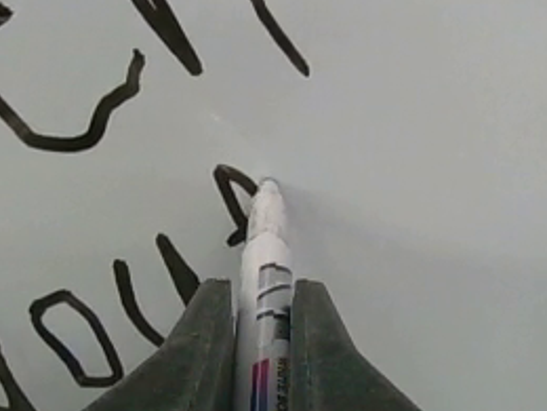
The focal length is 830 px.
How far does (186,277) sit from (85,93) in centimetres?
5.1

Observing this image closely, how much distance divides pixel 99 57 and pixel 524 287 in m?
0.124

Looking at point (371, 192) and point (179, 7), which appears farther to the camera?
point (371, 192)

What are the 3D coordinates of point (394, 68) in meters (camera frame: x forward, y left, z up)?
(0.182, -0.027, 0.030)

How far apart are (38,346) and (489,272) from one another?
0.114 meters

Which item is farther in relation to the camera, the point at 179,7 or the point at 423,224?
the point at 423,224

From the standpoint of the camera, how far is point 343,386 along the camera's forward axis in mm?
95

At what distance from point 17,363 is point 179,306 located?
0.135 ft

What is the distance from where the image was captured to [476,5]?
0.178 meters

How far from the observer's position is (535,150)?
0.651ft

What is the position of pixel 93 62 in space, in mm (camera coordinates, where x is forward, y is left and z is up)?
(170, 37, 29)

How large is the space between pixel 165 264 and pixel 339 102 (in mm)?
56

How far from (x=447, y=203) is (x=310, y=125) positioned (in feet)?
0.136

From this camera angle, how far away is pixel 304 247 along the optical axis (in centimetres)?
19.9

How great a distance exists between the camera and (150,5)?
0.167 metres

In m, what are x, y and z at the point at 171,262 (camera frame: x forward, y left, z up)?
(0.195, 0.024, -0.013)

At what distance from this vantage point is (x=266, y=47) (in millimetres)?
175

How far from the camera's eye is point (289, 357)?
0.415 ft

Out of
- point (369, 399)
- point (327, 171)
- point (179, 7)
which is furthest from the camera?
point (327, 171)

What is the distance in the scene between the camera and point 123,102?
17.5 cm

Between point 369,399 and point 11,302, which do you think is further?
point 11,302

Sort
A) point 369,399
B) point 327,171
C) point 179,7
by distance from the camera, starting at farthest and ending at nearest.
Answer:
point 327,171 → point 179,7 → point 369,399

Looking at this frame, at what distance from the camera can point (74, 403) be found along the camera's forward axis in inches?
8.25
